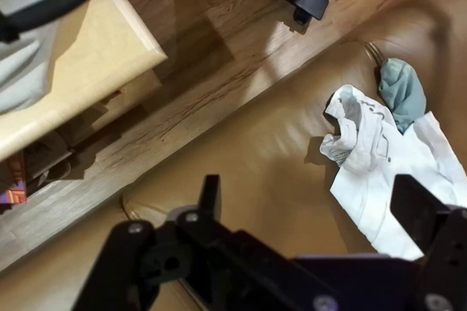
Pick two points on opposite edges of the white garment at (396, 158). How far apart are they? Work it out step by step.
True size ≈ 25.6 cm
Edge pixels: (339, 203), (439, 126)
Apparent size = √((439 - 339)² + (203 - 126)²) = 126 px
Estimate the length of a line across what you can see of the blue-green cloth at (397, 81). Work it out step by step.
True size ≈ 13.6 cm
Edge pixels: (386, 60), (416, 118)
Apparent size = √((416 - 386)² + (118 - 60)²) = 65 px
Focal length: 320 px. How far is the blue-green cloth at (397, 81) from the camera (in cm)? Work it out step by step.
Distance from the camera = focal length · true size / apparent size = 320 · 13.6 / 65 = 67.0 cm
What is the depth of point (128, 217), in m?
0.55
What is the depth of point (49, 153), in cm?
71.3
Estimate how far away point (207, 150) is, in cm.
59.2
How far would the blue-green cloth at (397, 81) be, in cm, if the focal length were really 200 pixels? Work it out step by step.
Distance from the camera = focal length · true size / apparent size = 200 · 13.6 / 65 = 41.8 cm
